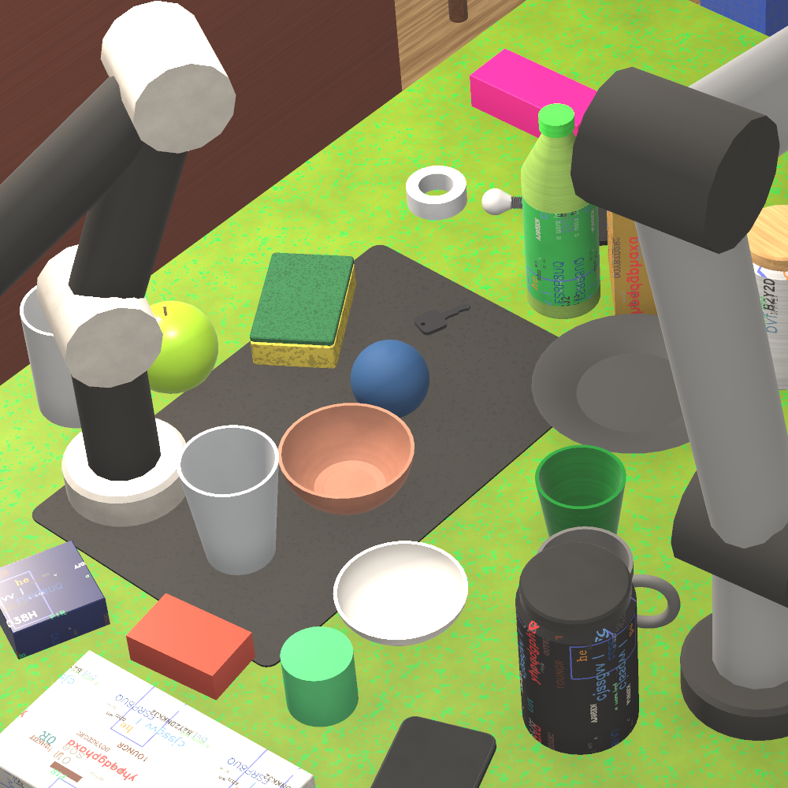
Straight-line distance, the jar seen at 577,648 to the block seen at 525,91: 0.78 metres.
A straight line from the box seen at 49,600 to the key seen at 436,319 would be 0.46 metres long.
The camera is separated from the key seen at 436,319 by 2.70 metres.
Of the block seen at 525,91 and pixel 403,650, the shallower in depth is pixel 403,650.
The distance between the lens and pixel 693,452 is 2.15 metres.
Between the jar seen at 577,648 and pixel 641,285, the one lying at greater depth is pixel 641,285.
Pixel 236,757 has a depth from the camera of 2.32 metres.
